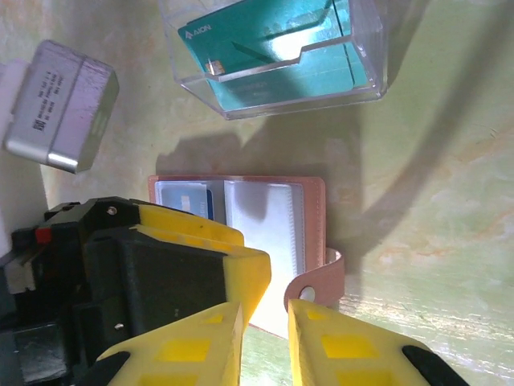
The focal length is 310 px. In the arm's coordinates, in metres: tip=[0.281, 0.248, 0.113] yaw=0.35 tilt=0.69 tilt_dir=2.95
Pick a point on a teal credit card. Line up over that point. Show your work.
Teal credit card: at (252, 34)
Where the gripper would land: (366, 242)
Error right in the picture ≈ -0.043 m
Error up in the picture ≈ 0.108 m
Picture right, in the arm's axes = (cos(yaw), sin(yaw)) = (cos(0.35), sin(0.35)) = (0.939, 0.343)
Picture up, in the arm's axes = (-sin(yaw), cos(yaw)) = (-0.343, 0.939)
Move = error right × picture right + error up × picture up = -0.043 × (0.939, 0.343) + 0.108 × (-0.343, 0.939) = (-0.077, 0.087) m
New position = tip + move = (0.281, 0.248) + (-0.077, 0.087) = (0.204, 0.335) m
Length of the move = √((-0.077)² + 0.087²) = 0.116 m
Lined up before moving (within 0.02 m)? 0.116 ≥ 0.02, so no
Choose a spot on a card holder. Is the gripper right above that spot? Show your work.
Card holder: at (279, 212)
Where the gripper would land: (366, 242)
Error right in the picture ≈ -0.047 m
Error up in the picture ≈ 0.015 m
Picture right, in the arm's axes = (cos(yaw), sin(yaw)) = (cos(0.35), sin(0.35)) = (0.939, 0.343)
Picture up, in the arm's axes = (-sin(yaw), cos(yaw)) = (-0.343, 0.939)
Move = error right × picture right + error up × picture up = -0.047 × (0.939, 0.343) + 0.015 × (-0.343, 0.939) = (-0.049, -0.002) m
New position = tip + move = (0.281, 0.248) + (-0.049, -0.002) = (0.232, 0.246) m
Length of the move = √((-0.049)² + (-0.002)²) = 0.049 m
Lined up (within 0.02 m)? 0.049 ≥ 0.02, so no
